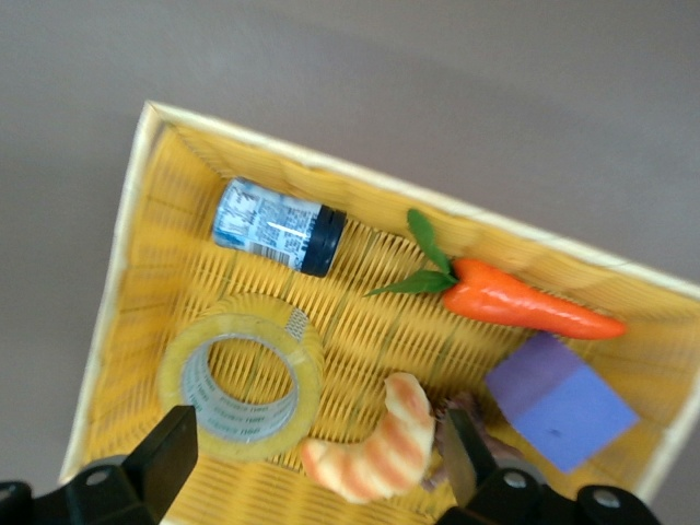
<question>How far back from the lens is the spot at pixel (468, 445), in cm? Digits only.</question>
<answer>12.2</answer>
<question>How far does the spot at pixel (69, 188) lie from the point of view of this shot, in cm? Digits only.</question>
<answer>32.1</answer>
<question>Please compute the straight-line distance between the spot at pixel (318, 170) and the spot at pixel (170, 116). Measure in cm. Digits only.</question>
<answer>9.3</answer>
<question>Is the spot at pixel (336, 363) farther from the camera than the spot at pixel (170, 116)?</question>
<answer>Yep.</answer>
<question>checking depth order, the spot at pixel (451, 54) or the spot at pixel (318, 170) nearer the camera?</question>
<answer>spot at pixel (318, 170)</answer>
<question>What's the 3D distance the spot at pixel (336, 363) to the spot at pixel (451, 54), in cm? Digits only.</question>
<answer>24.6</answer>
